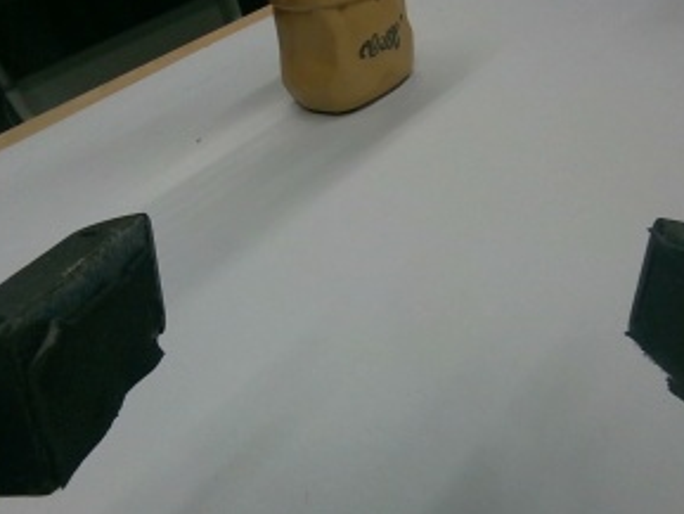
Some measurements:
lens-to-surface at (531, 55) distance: 32 cm
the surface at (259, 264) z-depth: 22 cm
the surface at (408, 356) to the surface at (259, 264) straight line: 8 cm
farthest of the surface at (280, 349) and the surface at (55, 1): The surface at (55, 1)
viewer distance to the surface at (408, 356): 17 cm
